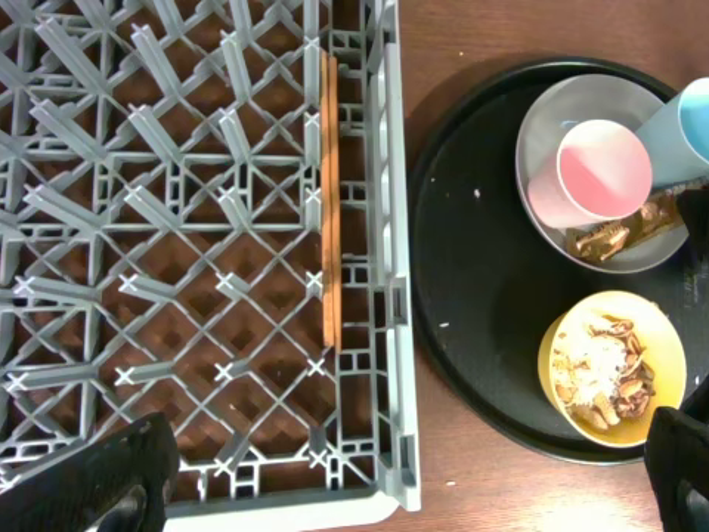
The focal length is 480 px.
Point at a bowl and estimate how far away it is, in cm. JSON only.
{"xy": [625, 305], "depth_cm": 40.1}
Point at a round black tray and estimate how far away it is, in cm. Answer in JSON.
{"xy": [497, 282], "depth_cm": 41.6}
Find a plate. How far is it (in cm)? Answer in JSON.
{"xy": [593, 96], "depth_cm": 45.2}
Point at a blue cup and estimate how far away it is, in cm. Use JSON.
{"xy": [697, 135], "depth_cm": 38.9}
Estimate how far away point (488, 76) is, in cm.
44.8
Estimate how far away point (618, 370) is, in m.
0.402
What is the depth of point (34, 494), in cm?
6.3
